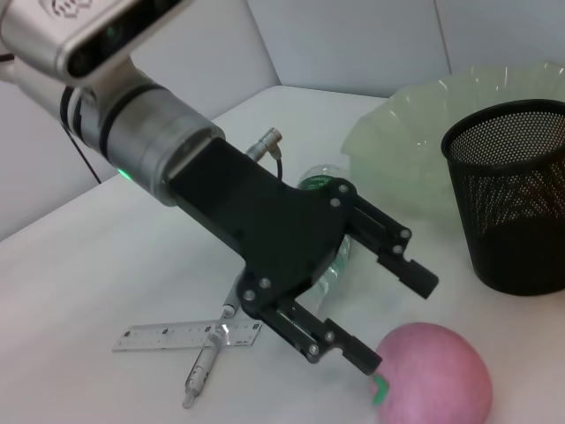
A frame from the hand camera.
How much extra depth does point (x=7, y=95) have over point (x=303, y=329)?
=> 517 mm.
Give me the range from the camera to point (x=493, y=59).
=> 564 mm.
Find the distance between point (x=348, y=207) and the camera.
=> 284 mm.
